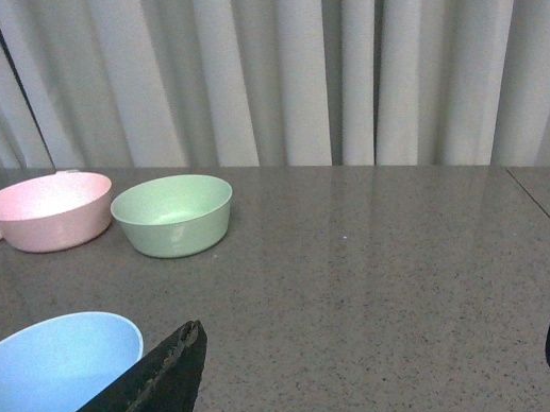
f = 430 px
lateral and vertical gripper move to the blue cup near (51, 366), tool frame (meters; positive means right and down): -0.157, 0.104
